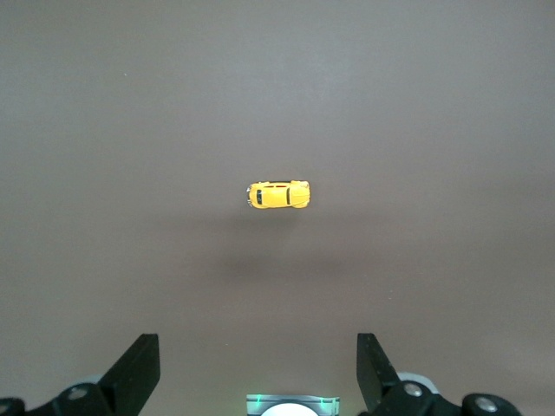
**Question:** Is point 449,348 or is point 462,77 the farther one from the camera?
**Answer:** point 449,348

**Question:** Between point 254,334 and point 384,139, what's closest to the camera?
**Answer:** point 384,139

**Question:** How much distance separates the camera from point 387,299, in millimeters?
**Answer:** 641

**Question:** Tell me the distance from the camera to point 461,94. In millimeters, please.
**Answer:** 559

